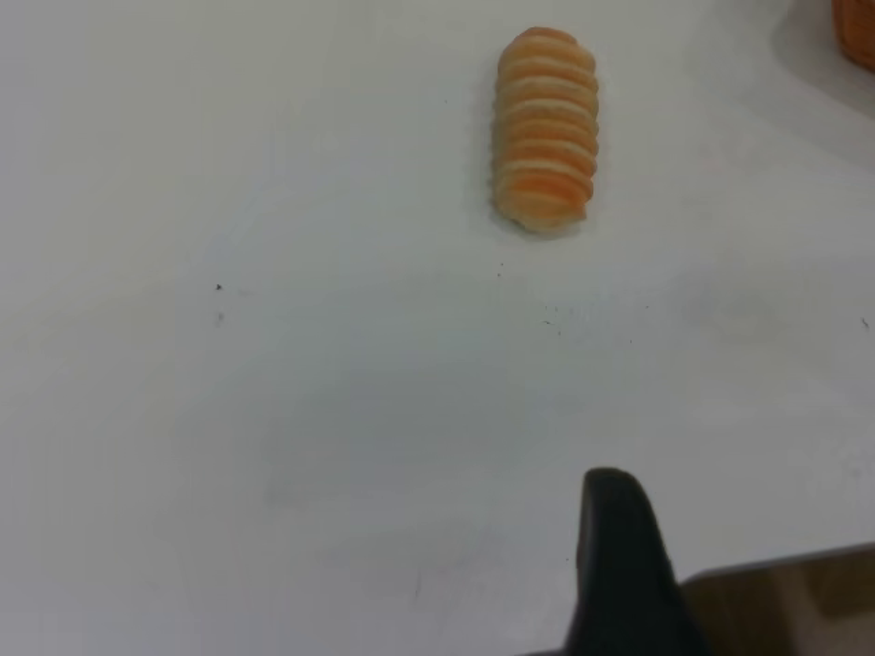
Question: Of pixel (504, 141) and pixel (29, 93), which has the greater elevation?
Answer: Pixel (504, 141) is higher.

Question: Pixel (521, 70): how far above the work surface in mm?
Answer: Its height is 37 millimeters.

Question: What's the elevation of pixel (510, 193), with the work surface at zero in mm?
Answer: Its height is 29 millimeters.

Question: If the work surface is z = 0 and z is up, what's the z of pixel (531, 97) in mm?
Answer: It's 40 millimeters up.

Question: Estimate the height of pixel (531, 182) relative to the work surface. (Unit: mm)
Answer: It's 36 millimeters up.

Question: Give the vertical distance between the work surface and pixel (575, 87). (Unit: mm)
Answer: Its height is 36 millimeters.

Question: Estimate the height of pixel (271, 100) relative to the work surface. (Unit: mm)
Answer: It's 0 millimeters up.

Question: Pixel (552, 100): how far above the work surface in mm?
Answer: It's 41 millimeters up.

